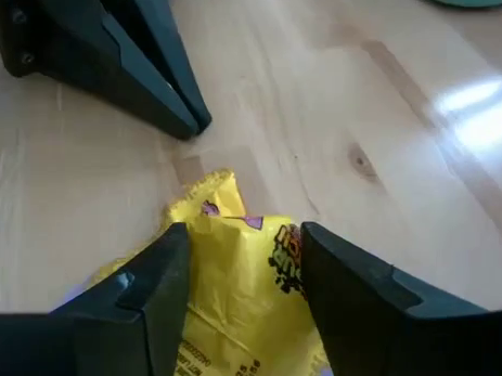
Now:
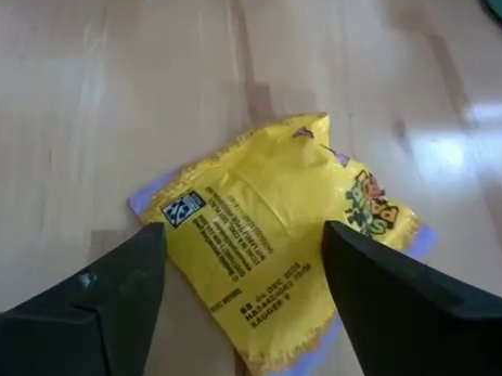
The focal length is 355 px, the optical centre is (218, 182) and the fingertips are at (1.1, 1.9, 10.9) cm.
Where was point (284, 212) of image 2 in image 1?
[212, 311]
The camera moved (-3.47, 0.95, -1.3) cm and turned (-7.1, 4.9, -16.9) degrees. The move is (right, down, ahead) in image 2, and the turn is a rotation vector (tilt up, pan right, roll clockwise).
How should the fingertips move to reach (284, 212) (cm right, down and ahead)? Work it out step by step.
In image 1: (212, 311)
Lens distortion: small
Corrected for the turn = (212, 311) rotated by (7.1, -4.9, 16.9) degrees = (153, 253)
Disparity in x = 153 - 284 = -131 px
Pixels from centre = 153 - 218 = -65 px
Depth = (focal length × move right - pixels from centre × move ahead) / disparity = (355 × (-3.47) - (-65) × (-1.3)) / (-131) = (-1231.85 - 84.5) / (-131) = -1316.35 / (-131) = 10.0 cm
Right of the camera = (x - centre x) × depth / focal length = (284 - 218) × 10.0 / 355 = 1.9 cm
Down from the camera = (y - centre y) × depth / focal length = (212 - 182) × 10.0 / 355 = 0.8 cm
Offset = (right, down, depth) - fingertips = (1.9, 0.8, 10.0) - (1.1, 1.9, 10.9) = (0.8, -1.1, -0.9) cm
Is that point where the fingertips would close? maybe
